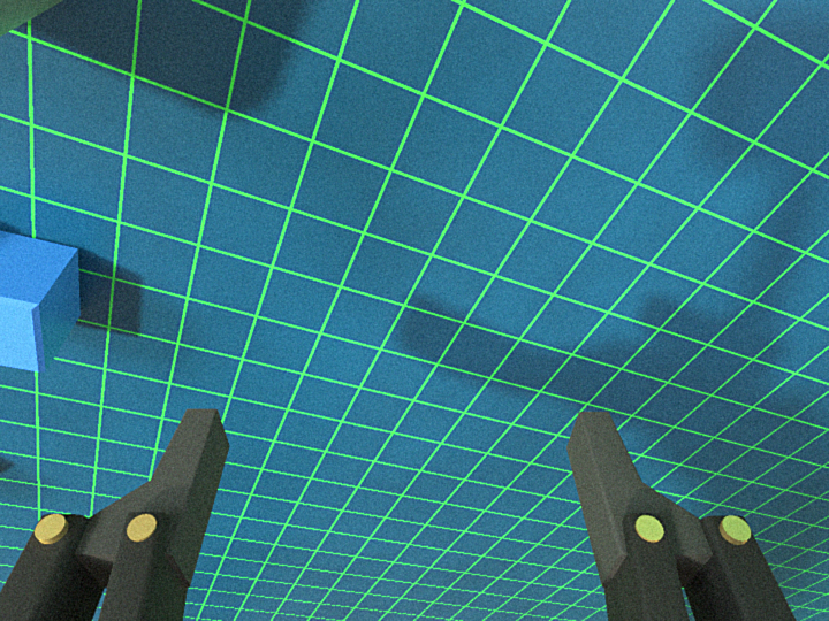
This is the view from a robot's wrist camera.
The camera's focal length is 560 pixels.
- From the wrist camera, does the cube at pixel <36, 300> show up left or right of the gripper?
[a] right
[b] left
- [b]
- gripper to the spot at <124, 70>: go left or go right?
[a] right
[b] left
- [b]
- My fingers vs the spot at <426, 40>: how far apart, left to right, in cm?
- 0.7 cm to the right
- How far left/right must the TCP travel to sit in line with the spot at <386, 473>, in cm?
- 1.0 cm to the left
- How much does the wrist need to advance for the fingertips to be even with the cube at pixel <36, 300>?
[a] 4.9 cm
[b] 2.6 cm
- [a]
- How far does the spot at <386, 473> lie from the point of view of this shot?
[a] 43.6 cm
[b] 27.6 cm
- [b]
